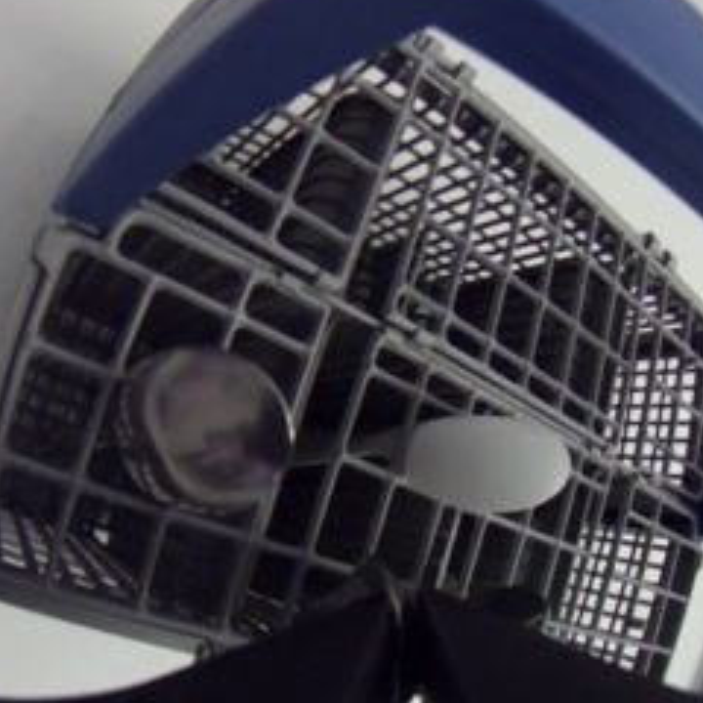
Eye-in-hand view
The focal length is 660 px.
Question: How big is the spoon bowl along its longest side? Answer in m.
Answer: 0.035 m

Question: What's the range from the camera to the spoon bowl? Answer in m.
Answer: 0.130 m

